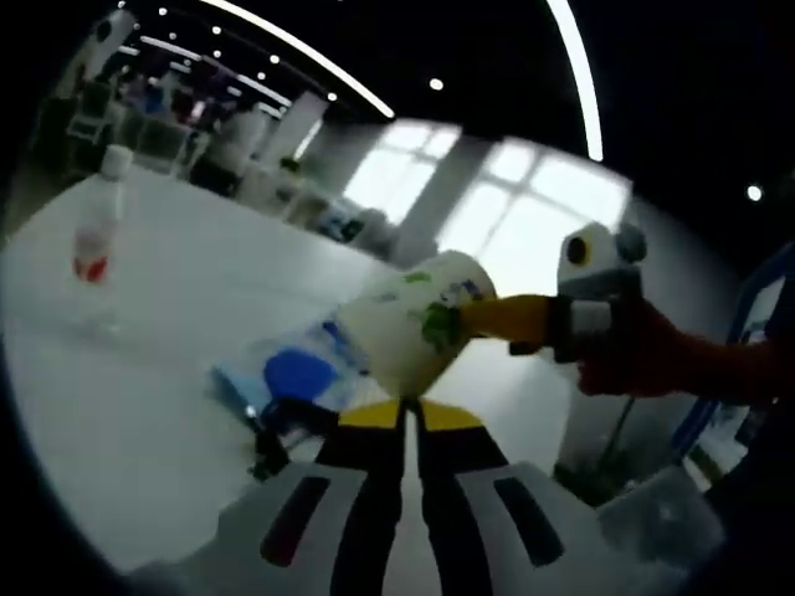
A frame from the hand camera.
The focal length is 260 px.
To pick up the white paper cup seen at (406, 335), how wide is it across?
About 48 mm across.
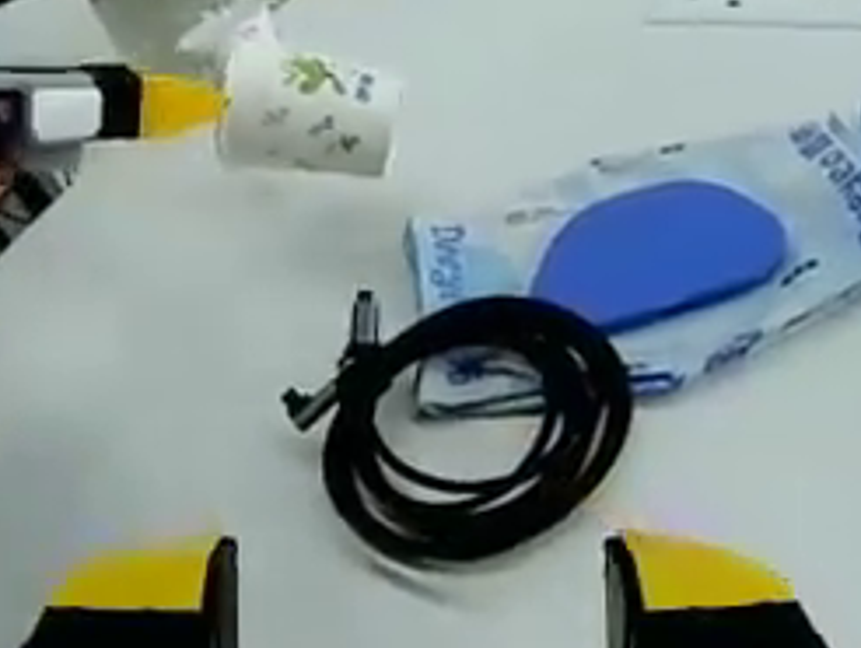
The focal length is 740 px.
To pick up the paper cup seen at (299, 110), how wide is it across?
About 52 mm across.
